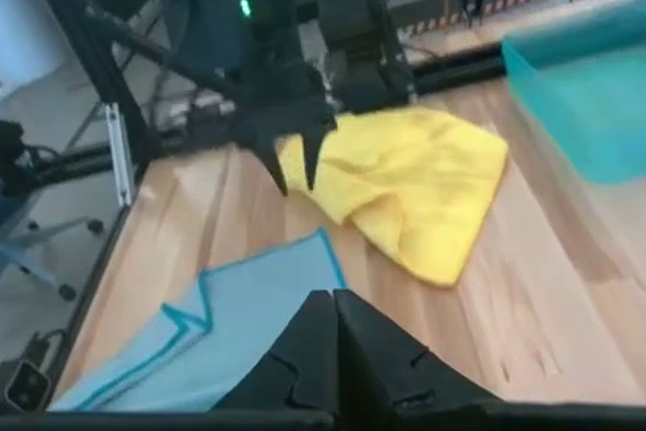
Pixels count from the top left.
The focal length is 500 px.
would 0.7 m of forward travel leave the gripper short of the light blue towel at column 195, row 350 No.
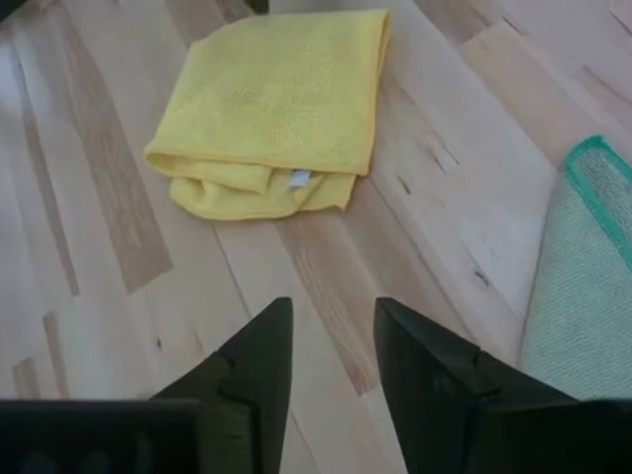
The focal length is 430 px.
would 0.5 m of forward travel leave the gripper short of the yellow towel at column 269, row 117 No.
